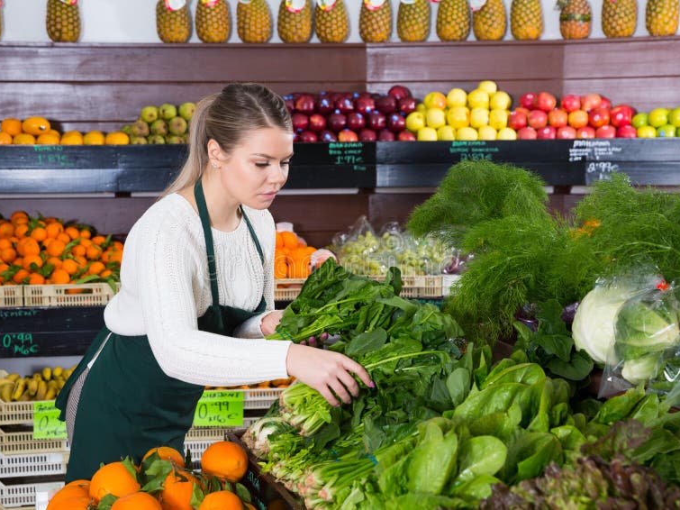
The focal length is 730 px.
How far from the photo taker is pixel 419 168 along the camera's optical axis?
3.77 meters

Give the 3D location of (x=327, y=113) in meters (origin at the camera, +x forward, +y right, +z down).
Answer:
(4.03, -0.07, -0.78)

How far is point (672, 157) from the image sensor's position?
12.9 ft

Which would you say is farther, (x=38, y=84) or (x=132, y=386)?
(x=38, y=84)

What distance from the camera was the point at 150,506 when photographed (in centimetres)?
119

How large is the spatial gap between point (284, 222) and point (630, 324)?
10.5 feet

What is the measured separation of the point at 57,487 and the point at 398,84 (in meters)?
2.82

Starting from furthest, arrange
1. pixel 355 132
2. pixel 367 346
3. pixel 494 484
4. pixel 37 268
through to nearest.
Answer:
pixel 355 132 > pixel 37 268 > pixel 367 346 > pixel 494 484

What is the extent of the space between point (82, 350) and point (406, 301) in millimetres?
2169

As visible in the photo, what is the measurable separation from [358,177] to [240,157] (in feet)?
6.35

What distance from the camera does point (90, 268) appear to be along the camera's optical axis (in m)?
3.46

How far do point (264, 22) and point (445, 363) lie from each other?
3179mm

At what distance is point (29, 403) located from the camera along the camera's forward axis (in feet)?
9.97

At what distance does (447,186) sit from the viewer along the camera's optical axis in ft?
6.88

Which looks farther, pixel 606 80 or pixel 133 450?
pixel 606 80

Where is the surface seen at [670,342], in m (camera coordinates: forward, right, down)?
(1.19, 0.54, 0.14)

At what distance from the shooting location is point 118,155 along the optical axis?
11.5ft

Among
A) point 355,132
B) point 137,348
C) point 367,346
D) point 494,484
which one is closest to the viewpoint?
point 494,484

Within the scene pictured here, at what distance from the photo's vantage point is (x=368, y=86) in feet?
14.2

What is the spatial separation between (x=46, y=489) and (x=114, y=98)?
2.14 m

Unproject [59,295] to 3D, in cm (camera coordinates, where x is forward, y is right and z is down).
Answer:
(323, -124, 18)

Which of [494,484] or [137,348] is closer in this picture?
[494,484]

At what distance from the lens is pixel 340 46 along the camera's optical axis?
4.16m
